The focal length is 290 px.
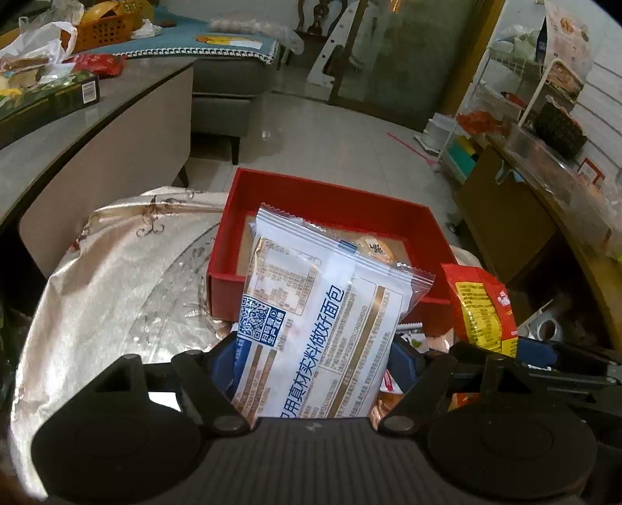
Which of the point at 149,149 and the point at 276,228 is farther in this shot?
the point at 149,149

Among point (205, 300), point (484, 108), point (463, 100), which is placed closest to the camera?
point (205, 300)

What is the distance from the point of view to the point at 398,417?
62 mm

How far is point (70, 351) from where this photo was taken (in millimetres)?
205

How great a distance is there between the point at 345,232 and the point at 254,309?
1.002ft

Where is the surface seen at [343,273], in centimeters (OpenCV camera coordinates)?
(1.5, 0.2, 13.9)

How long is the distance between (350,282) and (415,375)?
0.054m

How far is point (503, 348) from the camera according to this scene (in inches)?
6.04

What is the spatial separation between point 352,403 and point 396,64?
6.403ft

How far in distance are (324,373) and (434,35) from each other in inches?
79.00

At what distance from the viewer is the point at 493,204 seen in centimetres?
72.9

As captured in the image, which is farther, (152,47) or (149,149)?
(152,47)

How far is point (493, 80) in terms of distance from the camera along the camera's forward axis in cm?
95.5

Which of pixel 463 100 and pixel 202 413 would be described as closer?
pixel 202 413

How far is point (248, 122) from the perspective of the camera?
0.793 m

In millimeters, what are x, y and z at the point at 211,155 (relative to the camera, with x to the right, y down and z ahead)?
(-367, -414, 944)

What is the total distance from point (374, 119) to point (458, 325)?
1791 millimetres

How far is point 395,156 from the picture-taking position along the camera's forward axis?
1.313m

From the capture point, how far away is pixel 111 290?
262 millimetres

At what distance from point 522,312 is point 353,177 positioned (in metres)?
0.764

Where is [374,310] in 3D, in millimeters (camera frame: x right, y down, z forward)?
(29, 19, 135)

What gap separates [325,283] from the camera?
5.40 inches

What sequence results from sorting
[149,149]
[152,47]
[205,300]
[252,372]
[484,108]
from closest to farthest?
[252,372] < [205,300] < [149,149] < [152,47] < [484,108]
